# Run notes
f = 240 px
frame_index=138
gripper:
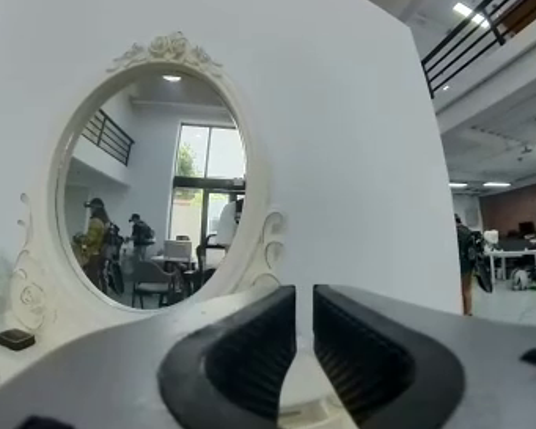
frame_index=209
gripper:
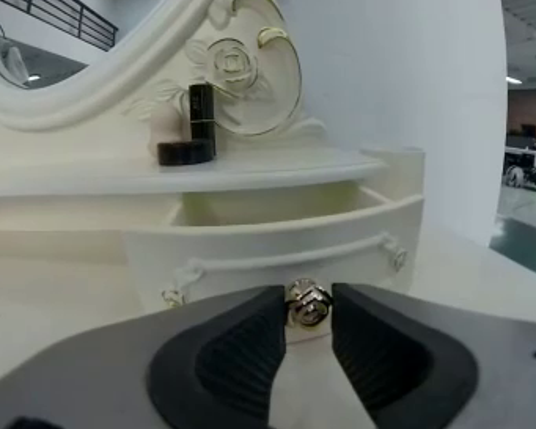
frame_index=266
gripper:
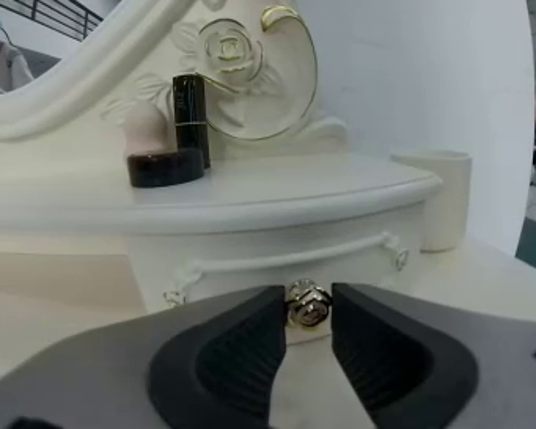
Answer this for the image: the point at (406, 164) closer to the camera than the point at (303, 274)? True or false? false
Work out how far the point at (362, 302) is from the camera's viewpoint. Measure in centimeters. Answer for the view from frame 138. 8.7cm
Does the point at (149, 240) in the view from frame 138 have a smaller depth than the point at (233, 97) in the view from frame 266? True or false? false
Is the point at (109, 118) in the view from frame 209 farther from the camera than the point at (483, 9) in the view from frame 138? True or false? false
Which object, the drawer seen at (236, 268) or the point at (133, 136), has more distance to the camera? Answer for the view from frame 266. the point at (133, 136)
